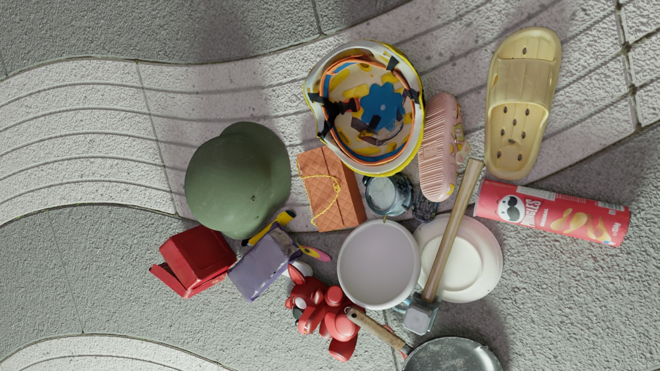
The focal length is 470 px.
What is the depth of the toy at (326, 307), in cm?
101.0
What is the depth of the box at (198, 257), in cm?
110.1
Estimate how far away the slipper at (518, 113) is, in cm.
79.3
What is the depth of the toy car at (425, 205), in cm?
90.5
